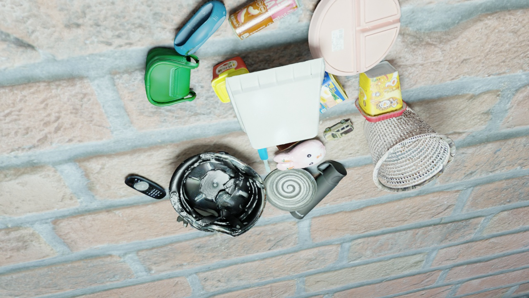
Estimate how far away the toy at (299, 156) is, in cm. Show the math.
Edges: (277, 167), (324, 146)
Real size parallel to the image plane: about 15.8 cm
Size in the image = sqrt((324 - 277)^2 + (167 - 146)^2) = 51 px
Focal length: about 380 px
Depth = focal length * real size / size in the image = 380 * 15.8 / 51 = 117.7 cm
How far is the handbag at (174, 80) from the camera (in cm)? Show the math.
Edges: (169, 47), (169, 105)
Real size parallel to the image plane: about 13.2 cm
Size in the image = 105 - 47 = 58 px
Depth = focal length * real size / size in the image = 380 * 13.2 / 58 = 86.5 cm
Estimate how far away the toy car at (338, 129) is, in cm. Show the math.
Edges: (324, 137), (352, 123)
Real size parallel to the image plane: about 9.3 cm
Size in the image = sqrt((352 - 324)^2 + (137 - 123)^2) = 31 px
Depth = focal length * real size / size in the image = 380 * 9.3 / 31 = 114.0 cm
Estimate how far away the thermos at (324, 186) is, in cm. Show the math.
Edges: (339, 162), (291, 215)
Real size parallel to the image plane: about 24.1 cm
Size in the image = sqrt((339 - 291)^2 + (215 - 162)^2) = 72 px
Depth = focal length * real size / size in the image = 380 * 24.1 / 72 = 127.2 cm
